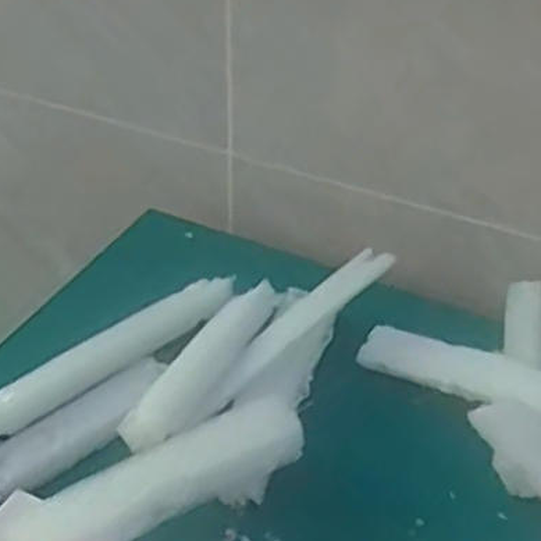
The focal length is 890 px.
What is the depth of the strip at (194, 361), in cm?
54.1
